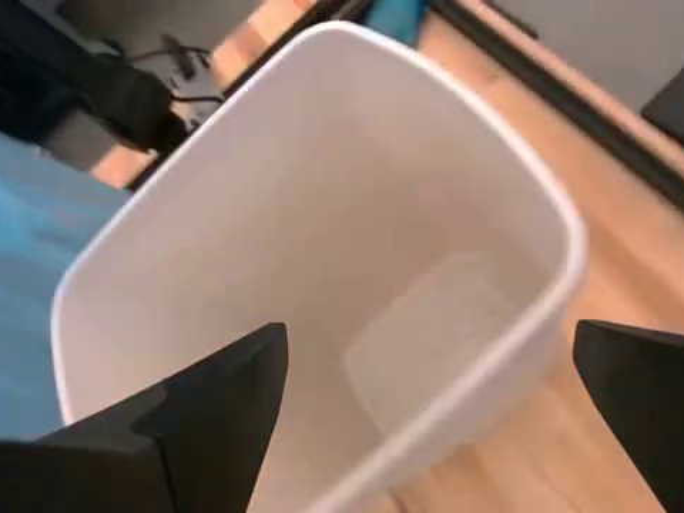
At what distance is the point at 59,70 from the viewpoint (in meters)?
0.511

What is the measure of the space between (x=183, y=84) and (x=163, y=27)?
1.836 meters

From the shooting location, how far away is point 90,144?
220.8cm

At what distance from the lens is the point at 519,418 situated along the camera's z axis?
0.384 metres

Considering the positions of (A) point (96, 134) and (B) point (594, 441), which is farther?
(A) point (96, 134)

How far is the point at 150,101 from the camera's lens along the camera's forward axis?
0.571 metres

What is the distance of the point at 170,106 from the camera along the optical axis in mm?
600

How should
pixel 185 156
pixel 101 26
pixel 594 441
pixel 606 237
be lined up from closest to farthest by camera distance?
pixel 185 156
pixel 594 441
pixel 606 237
pixel 101 26

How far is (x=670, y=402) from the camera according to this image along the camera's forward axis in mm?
71

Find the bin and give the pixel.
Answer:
(355,285)

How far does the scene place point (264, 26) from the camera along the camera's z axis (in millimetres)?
707

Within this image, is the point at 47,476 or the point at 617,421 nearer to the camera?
the point at 47,476

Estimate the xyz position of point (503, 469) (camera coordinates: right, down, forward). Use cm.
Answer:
(13.9, 18.2, 37.9)

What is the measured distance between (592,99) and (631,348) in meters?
0.435

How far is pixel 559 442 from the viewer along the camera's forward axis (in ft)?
1.194

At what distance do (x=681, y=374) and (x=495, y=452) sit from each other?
1.177ft

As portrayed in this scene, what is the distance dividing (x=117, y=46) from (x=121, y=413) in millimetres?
2740

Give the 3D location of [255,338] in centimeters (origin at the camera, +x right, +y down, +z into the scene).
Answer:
(-1.8, 1.7, 9.7)
